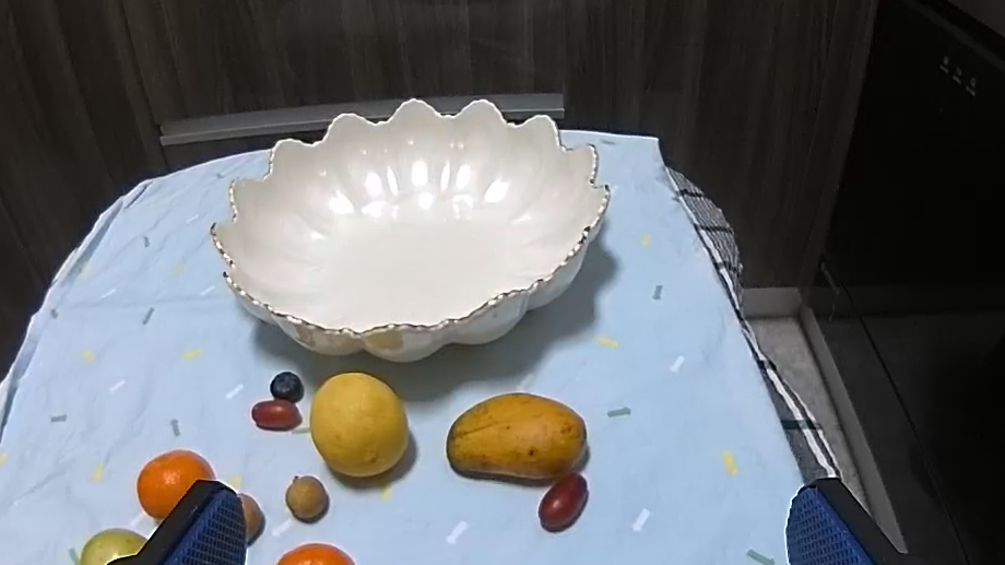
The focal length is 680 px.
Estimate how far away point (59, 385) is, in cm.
41.4
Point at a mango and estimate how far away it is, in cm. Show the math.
Pixel: (517, 434)
Opposite edges: (449, 431), (586, 444)
Apparent size = √((586 - 449)² + (444 - 431)²) = 138 px
Actual size ≈ 7.5 cm
Distance = focal length · actual size / apparent size = 680 · 7.5 / 138 = 37.0 cm
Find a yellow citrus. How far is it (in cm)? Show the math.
Pixel: (361, 423)
Opposite edges: (344, 372), (373, 480)
Apparent size = √((373 - 344)² + (480 - 372)²) = 112 px
Actual size ≈ 6.0 cm
Distance = focal length · actual size / apparent size = 680 · 6.0 / 112 = 36.4 cm
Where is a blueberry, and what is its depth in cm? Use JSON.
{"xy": [286, 384], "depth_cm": 41.1}
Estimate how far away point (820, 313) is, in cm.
97.5
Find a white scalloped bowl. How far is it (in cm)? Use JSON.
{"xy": [411, 231], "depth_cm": 54.0}
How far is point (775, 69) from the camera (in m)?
0.813
